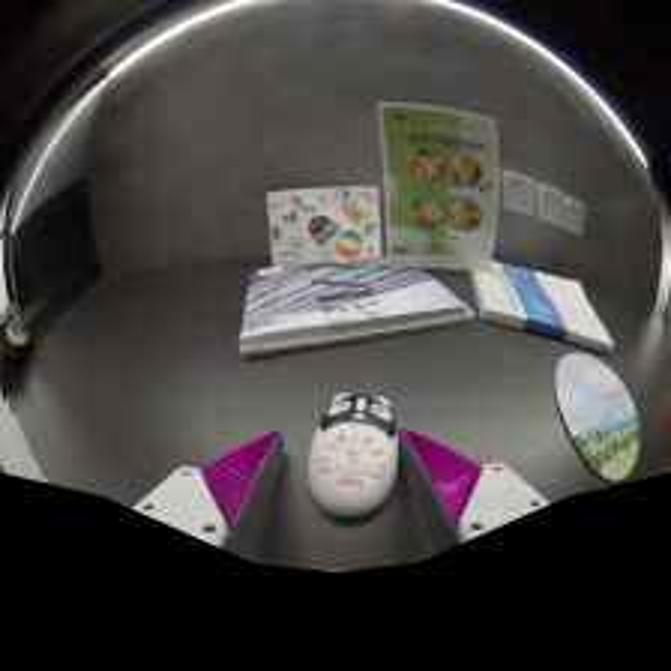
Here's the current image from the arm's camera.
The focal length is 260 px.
Input: I'd like the distance from the camera to the surface at (483, 169). I need it in mm.
Output: 331 millimeters
Input: distance camera the surface at (316, 298)
I need it in mm.
Output: 366 millimeters
Input: camera to the surface at (178, 235) longer than camera to the surface at (498, 450)?
Output: yes
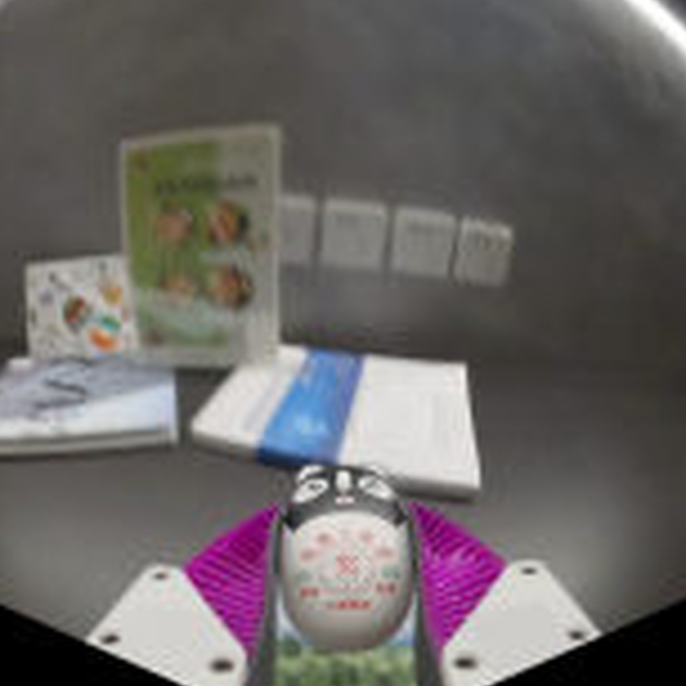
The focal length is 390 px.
Input: I'd like the distance from the camera to the surface at (423, 123). I need it in mm.
Output: 489 millimeters
Input: distance camera the surface at (154, 271)
I need it in mm.
Output: 470 millimeters
Input: camera to the surface at (428, 73) longer than camera to the surface at (190, 473)?
Output: yes
